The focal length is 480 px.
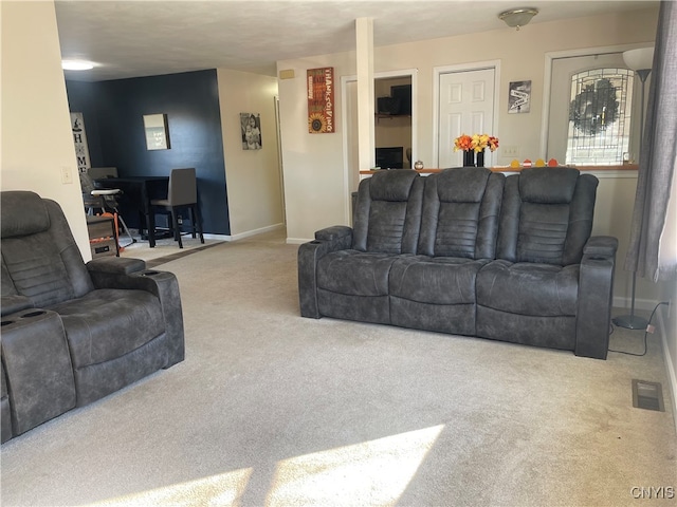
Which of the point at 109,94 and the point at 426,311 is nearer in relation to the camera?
the point at 426,311

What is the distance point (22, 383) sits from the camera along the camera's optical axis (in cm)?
210

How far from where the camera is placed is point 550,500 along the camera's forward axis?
1.68 m

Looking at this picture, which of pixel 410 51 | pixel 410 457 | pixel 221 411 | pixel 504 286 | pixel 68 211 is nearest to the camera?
pixel 410 457

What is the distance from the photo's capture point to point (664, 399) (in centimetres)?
232

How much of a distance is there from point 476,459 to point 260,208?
20.4 feet

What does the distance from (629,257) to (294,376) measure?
2.01 meters

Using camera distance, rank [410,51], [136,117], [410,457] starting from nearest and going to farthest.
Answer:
[410,457] < [410,51] < [136,117]

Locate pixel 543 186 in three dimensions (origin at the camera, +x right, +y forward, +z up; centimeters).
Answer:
(143, 334, 47)

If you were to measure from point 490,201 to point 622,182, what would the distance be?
3.20 feet

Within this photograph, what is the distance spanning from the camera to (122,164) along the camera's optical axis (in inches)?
305

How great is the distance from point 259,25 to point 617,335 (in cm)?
390

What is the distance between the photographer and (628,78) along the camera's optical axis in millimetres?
4582

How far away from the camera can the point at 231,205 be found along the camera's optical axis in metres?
7.09

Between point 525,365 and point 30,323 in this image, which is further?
point 525,365

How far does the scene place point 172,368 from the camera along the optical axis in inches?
112

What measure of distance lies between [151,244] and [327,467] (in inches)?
222

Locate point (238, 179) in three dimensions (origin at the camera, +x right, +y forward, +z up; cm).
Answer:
(-149, 714, 111)

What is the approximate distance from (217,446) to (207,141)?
565cm

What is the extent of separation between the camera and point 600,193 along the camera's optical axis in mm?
3586

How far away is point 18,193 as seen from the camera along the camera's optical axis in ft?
9.24

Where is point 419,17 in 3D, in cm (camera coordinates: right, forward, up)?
(74, 436, 215)

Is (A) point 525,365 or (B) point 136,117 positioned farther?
(B) point 136,117
